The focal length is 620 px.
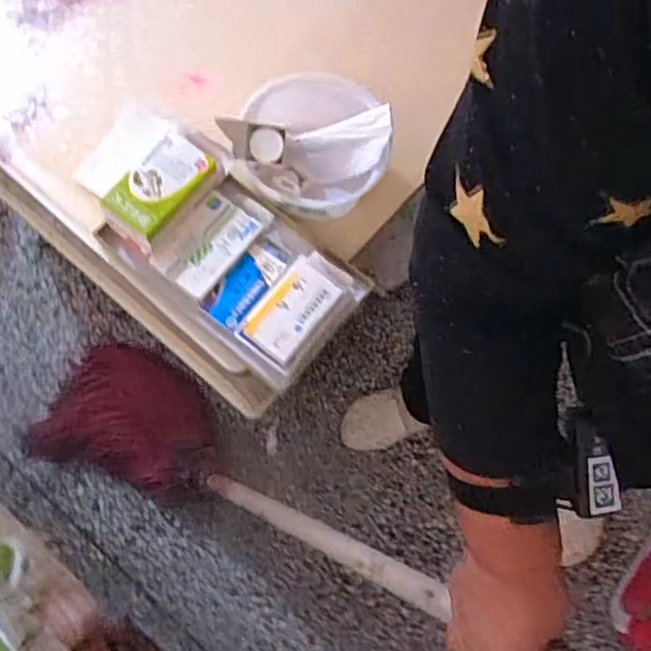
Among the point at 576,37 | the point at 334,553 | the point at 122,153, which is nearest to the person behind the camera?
the point at 576,37

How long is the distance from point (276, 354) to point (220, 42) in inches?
21.16

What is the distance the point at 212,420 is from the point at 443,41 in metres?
0.75

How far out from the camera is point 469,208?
307 mm

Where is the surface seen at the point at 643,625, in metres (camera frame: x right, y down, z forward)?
(0.477, 0.452, 0.989)

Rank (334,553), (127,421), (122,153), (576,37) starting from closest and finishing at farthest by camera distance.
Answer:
1. (576,37)
2. (334,553)
3. (122,153)
4. (127,421)

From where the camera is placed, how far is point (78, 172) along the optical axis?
2.587 feet

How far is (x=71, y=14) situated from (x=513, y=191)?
33.12 inches

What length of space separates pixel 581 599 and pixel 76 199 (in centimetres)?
107.1

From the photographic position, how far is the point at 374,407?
1.15 meters

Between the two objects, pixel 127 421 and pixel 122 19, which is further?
pixel 127 421

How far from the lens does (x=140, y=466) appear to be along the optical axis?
108.1 centimetres

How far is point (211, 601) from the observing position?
1.09 meters

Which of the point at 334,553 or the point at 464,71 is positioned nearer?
the point at 334,553

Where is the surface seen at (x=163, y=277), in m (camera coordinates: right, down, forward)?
(-0.193, -0.058, 0.727)

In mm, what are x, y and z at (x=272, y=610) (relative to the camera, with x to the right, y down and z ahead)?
(-95, 493, 1092)

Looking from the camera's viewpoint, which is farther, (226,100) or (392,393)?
(392,393)

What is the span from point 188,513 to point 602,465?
85.5 centimetres

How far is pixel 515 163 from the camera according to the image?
0.27 meters

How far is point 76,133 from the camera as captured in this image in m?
0.81

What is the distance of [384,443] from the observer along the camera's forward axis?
46.54 inches

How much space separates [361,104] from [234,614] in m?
0.86

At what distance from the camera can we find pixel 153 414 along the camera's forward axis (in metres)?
1.12
